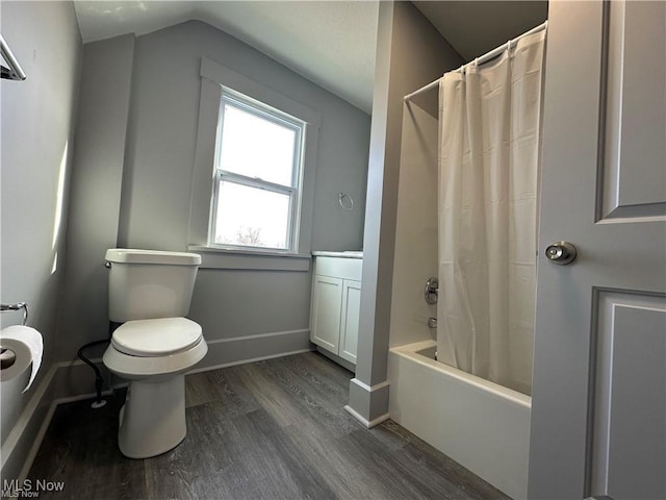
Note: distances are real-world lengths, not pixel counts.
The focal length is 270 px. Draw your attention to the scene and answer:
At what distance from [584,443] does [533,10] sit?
6.50 feet

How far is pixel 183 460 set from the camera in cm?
104

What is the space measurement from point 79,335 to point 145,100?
1.37 m

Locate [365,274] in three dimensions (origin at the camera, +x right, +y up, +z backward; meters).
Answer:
(0.17, -0.13, -1.42)

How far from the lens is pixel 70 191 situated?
138 centimetres

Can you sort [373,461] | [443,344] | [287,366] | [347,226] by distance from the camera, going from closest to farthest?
[373,461]
[443,344]
[287,366]
[347,226]

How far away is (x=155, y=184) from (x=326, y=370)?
163 centimetres

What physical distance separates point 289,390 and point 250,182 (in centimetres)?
144

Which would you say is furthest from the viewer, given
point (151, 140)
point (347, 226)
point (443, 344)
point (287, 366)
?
point (347, 226)

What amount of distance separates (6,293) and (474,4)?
230 cm

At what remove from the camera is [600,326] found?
2.06 ft

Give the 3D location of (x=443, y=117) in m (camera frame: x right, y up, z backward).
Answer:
(0.55, 0.66, -1.33)

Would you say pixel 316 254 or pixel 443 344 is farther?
pixel 316 254

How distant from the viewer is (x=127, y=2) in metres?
1.28

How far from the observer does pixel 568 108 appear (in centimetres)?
69

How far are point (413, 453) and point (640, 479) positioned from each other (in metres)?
0.74

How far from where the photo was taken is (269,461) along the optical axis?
105 centimetres

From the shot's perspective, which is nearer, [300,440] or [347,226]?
[300,440]

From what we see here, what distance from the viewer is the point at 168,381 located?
1107 millimetres

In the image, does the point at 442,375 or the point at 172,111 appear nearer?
the point at 442,375

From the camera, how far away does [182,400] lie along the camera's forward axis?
1.15m

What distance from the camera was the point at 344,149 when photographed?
2.46 m

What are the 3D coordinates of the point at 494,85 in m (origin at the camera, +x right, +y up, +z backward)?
(0.72, 0.73, -1.20)
